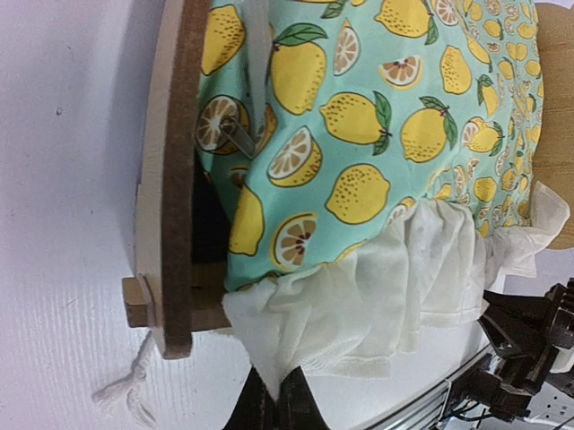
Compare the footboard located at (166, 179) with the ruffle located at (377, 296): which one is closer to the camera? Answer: The footboard is the nearer one.
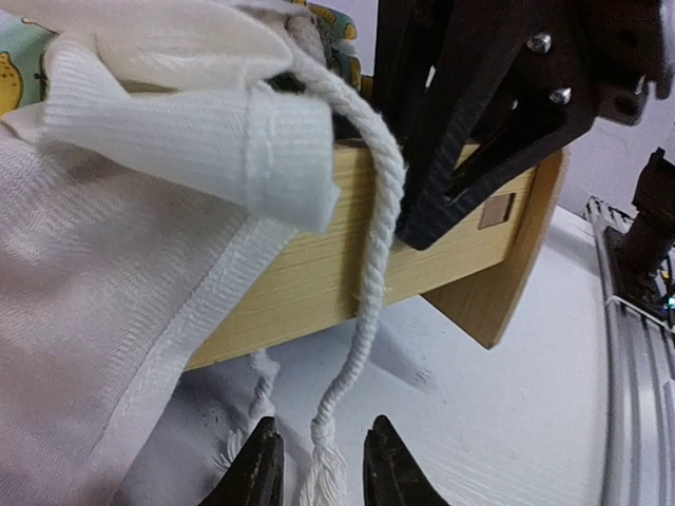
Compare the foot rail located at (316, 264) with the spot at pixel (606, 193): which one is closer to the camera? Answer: The foot rail located at (316, 264) is the nearer one.
